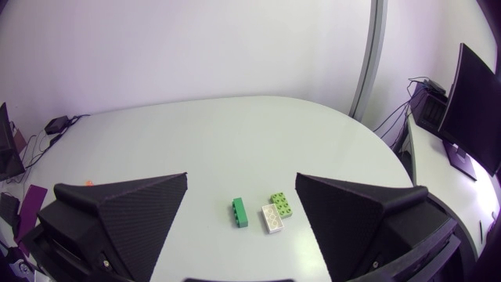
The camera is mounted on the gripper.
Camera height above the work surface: 38.8 centimetres.
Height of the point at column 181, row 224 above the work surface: 0.0 centimetres.
